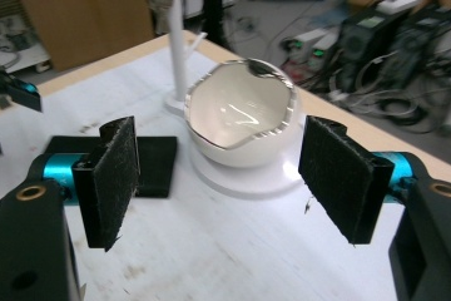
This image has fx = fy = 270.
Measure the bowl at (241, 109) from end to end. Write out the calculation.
Physical size ≈ 12.5 cm
Edges: (186, 119), (297, 107)
Size in the image = √((297 − 186)² + (119 − 107)²) = 112 px
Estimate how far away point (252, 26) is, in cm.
220.1
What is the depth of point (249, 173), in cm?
33.6
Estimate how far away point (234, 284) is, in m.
0.263
